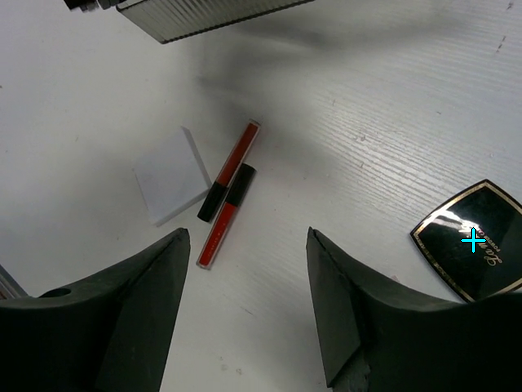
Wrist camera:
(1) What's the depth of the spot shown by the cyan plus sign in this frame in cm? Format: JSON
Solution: {"result_cm": 20.8}
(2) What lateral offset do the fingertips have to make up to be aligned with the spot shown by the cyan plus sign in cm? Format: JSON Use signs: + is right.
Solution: {"right_cm": 14.6}
